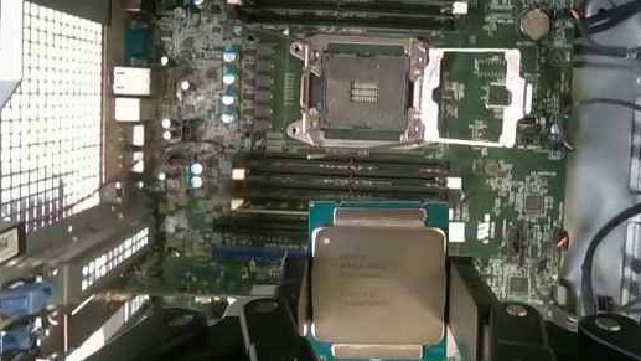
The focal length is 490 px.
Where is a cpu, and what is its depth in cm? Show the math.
Location: (377, 283)
Edges: (374, 357), (376, 204)
Size in pixels = sqrt((376 - 374)**2 + (357 - 204)**2) = 153 px
Real size ~ 4.9 cm
Distance from the camera = focal length * real size / size in pixels = 490 * 4.9 / 153 = 15.7 cm
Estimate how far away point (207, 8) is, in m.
0.335
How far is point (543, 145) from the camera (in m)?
0.341
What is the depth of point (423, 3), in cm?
33.3
